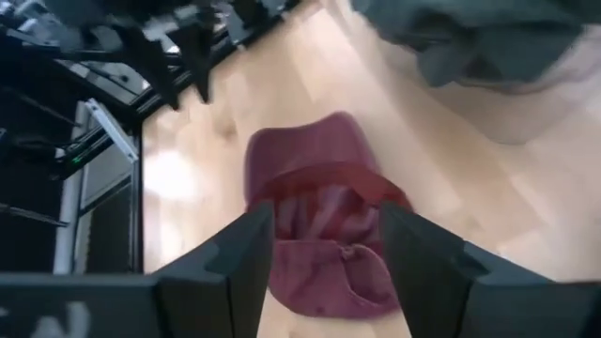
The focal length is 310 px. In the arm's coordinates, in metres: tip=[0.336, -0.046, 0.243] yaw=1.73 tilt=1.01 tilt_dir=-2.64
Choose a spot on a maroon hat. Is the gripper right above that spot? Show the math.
Maroon hat: at (312, 167)
Spot straight below the gripper: (430, 306)
Gap right in the image ≈ -0.109 m
Gap up in the image ≈ 0.174 m
Image right, in the arm's axes = (cos(yaw), sin(yaw)) = (cos(1.73), sin(1.73)) = (-0.159, 0.987)
Image up, in the arm's axes = (-sin(yaw), cos(yaw)) = (-0.987, -0.159)
Move = gap right · image right + gap up · image up = -0.109 · (-0.159, 0.987) + 0.174 · (-0.987, -0.159) = (-0.154, -0.135) m
Target = tip + move = (0.336, -0.046) + (-0.154, -0.135) = (0.182, -0.181) m
Length of the move = √((-0.154)² + (-0.135)²) = 0.205 m
Lined up (within 0.02 m)? 0.205 ≥ 0.02, so no
